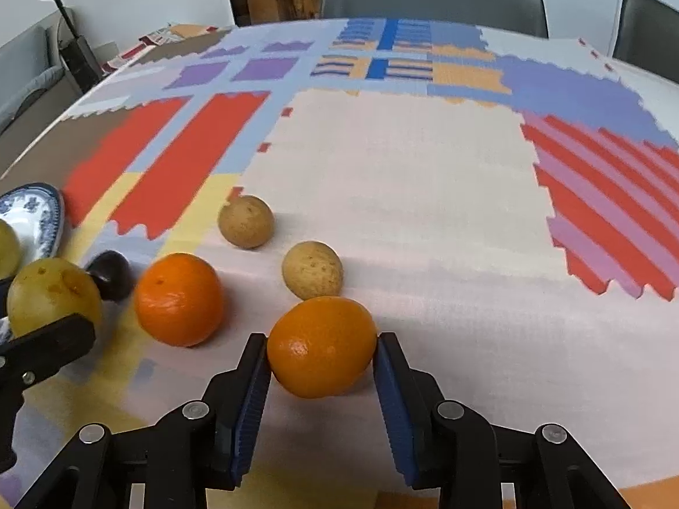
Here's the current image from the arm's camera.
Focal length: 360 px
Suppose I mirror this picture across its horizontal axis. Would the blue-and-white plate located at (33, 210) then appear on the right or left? left
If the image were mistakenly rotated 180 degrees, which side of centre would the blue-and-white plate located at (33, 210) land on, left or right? right
